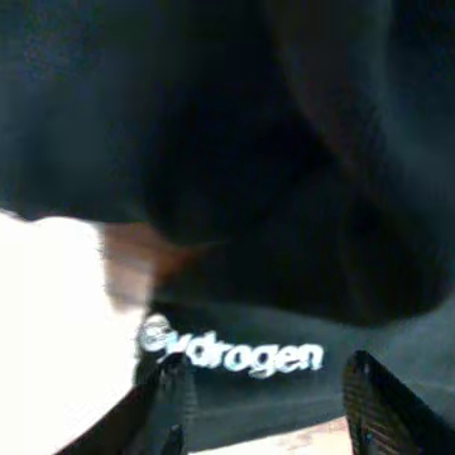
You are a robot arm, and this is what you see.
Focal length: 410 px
* **the black garment seen at <441, 245> alignment move from the gripper axis:** Right by 2.1in, up by 0.5in.
* **the black garment seen at <441, 245> depth value:** 4.9in.
